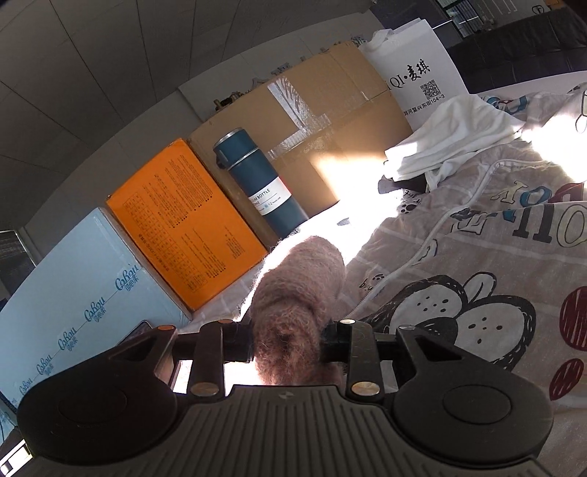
**Compute the norm of the vector from the white paper bag located at (408, 55) to the blue vacuum bottle located at (239, 155).
(a) 33 inches
(b) 19 inches**
(b) 19 inches

**Looking at this picture, how long is the blue vacuum bottle?
(a) 12 inches
(b) 8 inches**
(b) 8 inches

**If I'm looking through this camera, how far away is the orange box?
(a) 5 inches
(b) 19 inches
(c) 10 inches**
(b) 19 inches

**Does a 5 inches opening suffice to grasp the blue vacuum bottle across its width?
(a) Yes
(b) No**
(a) Yes

